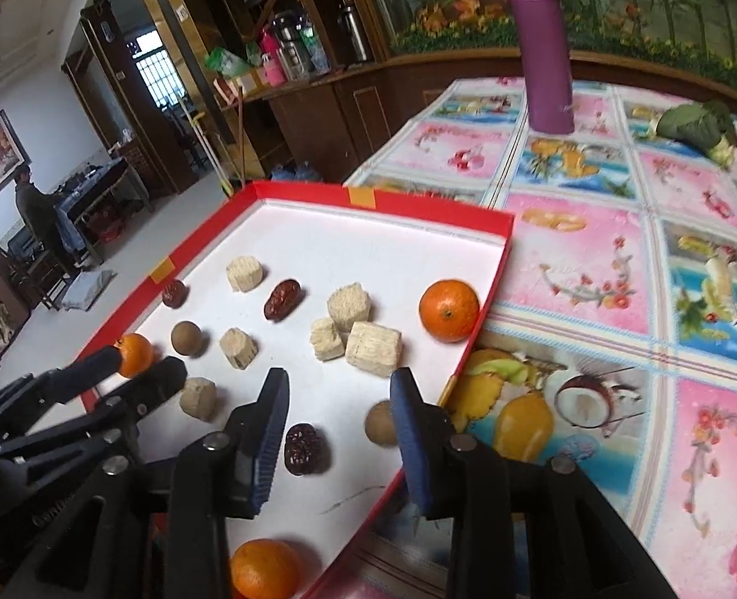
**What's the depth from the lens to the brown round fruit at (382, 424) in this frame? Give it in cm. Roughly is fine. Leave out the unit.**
14

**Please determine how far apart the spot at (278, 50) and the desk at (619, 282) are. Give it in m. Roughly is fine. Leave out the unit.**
1.75

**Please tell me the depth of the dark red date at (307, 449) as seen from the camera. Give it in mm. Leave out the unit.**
140

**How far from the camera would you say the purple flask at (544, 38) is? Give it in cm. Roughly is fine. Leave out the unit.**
25

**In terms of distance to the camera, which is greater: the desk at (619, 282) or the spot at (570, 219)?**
spot at (570, 219)

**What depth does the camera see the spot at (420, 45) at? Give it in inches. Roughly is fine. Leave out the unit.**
41

